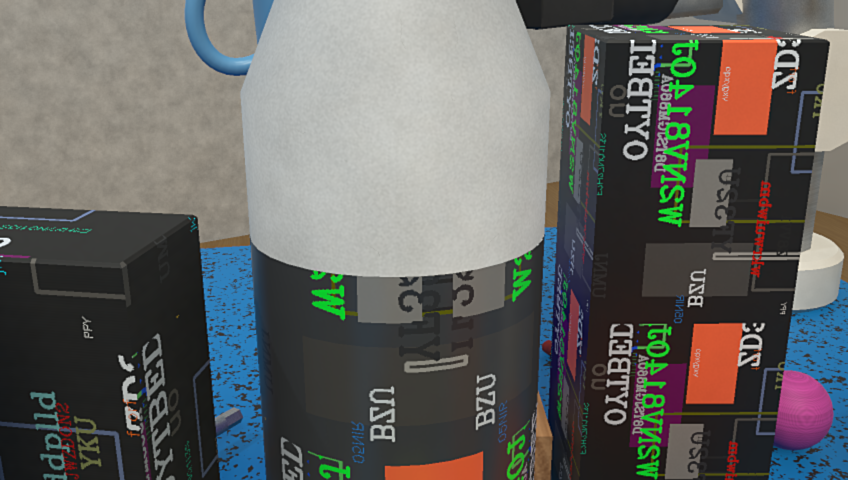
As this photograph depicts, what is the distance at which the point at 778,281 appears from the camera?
0.927ft

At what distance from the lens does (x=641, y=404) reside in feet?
0.971

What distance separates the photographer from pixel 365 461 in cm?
20.2

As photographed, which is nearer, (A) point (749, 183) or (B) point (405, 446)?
(B) point (405, 446)

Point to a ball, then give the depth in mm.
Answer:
(802, 412), 378 mm

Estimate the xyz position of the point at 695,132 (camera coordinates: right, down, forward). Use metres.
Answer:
(0.085, -0.034, 0.267)

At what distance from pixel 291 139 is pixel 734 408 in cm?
19.4

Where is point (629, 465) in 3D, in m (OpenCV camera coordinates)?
(0.073, 0.080, 0.303)

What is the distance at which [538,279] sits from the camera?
8.38 inches

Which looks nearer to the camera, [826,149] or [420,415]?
[420,415]

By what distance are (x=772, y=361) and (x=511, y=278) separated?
0.456 feet

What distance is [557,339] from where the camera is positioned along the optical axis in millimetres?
349

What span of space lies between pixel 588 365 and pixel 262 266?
0.438 feet

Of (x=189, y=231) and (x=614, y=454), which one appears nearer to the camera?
(x=189, y=231)

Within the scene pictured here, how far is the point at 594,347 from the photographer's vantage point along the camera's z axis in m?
0.289

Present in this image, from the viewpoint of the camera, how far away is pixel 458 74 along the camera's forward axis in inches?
7.07

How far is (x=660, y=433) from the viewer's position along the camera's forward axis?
30.0 cm
